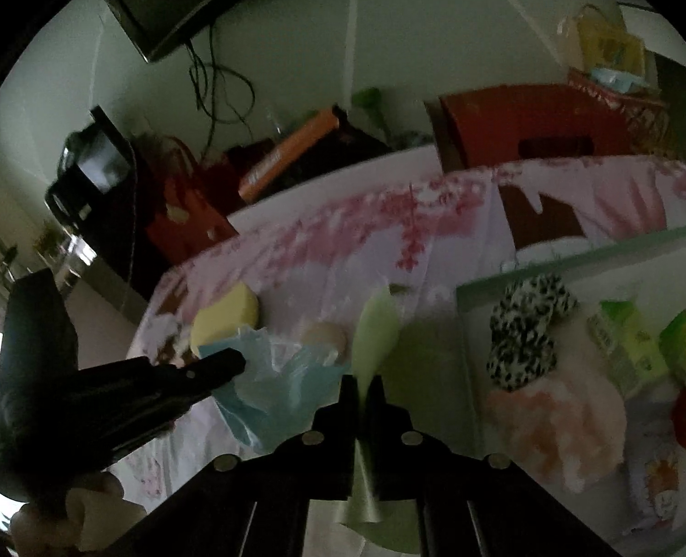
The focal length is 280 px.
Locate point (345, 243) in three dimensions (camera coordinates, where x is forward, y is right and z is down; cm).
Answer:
(34.3, 0.3, -4.3)

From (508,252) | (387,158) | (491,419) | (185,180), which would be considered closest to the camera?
(491,419)

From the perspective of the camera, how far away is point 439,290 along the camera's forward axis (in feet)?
0.78

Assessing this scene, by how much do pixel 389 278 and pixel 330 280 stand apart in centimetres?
7.0

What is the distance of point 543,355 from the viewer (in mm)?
128

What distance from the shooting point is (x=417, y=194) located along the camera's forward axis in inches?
13.73

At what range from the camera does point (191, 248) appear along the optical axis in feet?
2.07

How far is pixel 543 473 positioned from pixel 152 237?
84.7cm

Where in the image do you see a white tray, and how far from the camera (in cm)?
[577, 260], 16.3 cm

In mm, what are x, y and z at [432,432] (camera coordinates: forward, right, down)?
(161, 59, 102)

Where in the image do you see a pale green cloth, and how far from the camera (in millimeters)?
(375, 334), 126 millimeters

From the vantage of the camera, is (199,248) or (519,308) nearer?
(519,308)

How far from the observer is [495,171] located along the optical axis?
1.035ft

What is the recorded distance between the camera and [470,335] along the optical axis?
0.19 meters

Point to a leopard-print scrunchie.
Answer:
[526, 324]

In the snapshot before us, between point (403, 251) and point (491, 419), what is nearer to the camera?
point (491, 419)

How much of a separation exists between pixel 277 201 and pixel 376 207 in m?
0.20

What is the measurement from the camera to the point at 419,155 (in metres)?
0.37

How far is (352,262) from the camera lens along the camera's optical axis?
1.035 ft

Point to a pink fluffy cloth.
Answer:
(558, 421)

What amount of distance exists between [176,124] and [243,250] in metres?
0.58
